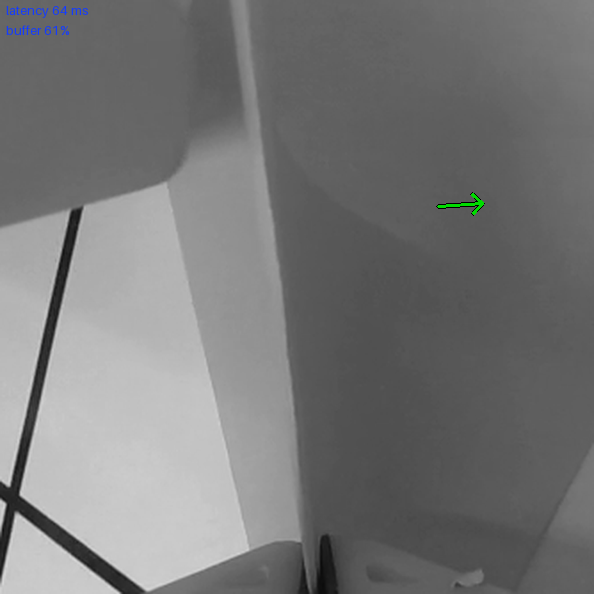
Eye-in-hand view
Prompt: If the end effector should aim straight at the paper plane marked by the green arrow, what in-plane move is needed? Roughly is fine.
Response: 2 cm to the right; 5 cm up.

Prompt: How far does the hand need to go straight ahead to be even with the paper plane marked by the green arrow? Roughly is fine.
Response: Approximately 2 cm.

